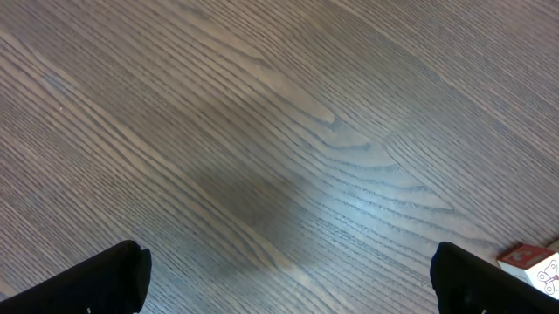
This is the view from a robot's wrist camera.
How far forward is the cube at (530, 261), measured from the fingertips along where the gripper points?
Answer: About 9 cm along the axis.
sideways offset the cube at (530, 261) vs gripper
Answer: Around 20 cm right.
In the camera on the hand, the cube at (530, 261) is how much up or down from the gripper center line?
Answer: Roughly 10 cm down.
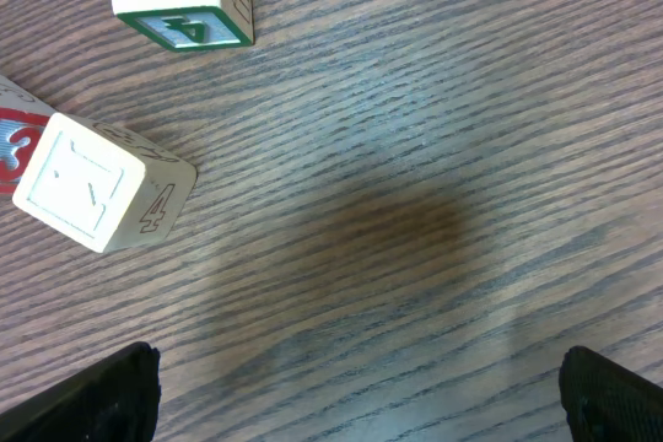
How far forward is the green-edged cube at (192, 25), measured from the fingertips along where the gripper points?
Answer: About 6 cm along the axis.
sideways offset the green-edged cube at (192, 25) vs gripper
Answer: Around 5 cm left.
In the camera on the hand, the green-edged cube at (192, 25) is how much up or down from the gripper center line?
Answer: Roughly 7 cm up.
